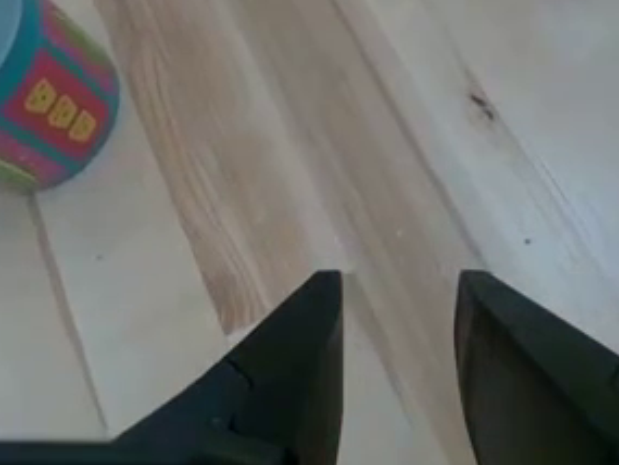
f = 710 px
Camera-to-spot at (148,198) range in centimetres? No need to be exact. Answer: approx. 23cm
Camera-to-spot at (137,324) range in centimetres? No need to be exact. Answer: approx. 22cm
Camera-to-spot at (53,413) range in centimetres? No need to be exact. Answer: approx. 22cm
Camera-to-spot at (441,405) range in centimetres? No need to be exact. Answer: approx. 20cm
Camera-to-spot at (478,227) range in centimetres? No need to be exact. Answer: approx. 21cm
